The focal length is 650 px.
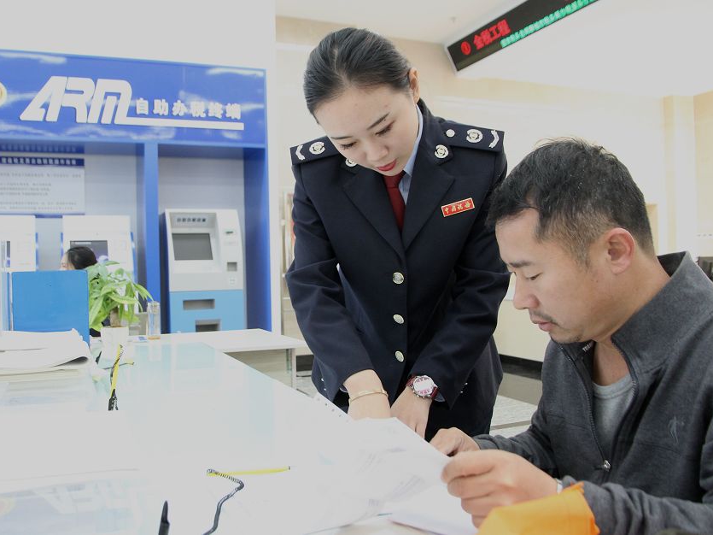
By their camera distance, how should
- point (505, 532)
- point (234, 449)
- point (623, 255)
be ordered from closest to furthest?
point (505, 532), point (623, 255), point (234, 449)

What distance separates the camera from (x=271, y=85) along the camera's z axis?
4845 mm

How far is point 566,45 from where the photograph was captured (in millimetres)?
6317

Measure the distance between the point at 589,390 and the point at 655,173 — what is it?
8.55m

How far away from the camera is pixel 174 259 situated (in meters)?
4.72

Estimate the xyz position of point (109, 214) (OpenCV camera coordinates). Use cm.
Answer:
(-185, -39, 487)

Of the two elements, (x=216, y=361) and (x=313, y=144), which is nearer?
(x=313, y=144)

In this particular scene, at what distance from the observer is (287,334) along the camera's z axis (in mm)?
6415

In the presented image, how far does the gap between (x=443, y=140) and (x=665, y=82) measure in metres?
7.71

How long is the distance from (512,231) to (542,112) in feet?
24.1

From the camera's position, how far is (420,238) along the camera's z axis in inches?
56.5

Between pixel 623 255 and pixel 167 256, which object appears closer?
pixel 623 255

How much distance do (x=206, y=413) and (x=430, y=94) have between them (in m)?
6.11

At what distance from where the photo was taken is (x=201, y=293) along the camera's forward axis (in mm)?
4718

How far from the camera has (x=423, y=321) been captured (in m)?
1.48

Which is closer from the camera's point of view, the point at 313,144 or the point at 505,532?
the point at 505,532

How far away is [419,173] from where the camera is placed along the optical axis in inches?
55.9

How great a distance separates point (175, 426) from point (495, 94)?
6.88 meters

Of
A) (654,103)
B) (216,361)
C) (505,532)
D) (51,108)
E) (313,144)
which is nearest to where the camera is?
(505,532)

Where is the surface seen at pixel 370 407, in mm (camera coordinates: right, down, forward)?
(24, 247, 1153)

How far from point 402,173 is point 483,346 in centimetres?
42

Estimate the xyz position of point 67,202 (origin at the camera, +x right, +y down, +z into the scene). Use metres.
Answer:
(-2.12, -0.48, 4.77)

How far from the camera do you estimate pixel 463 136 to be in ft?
4.82
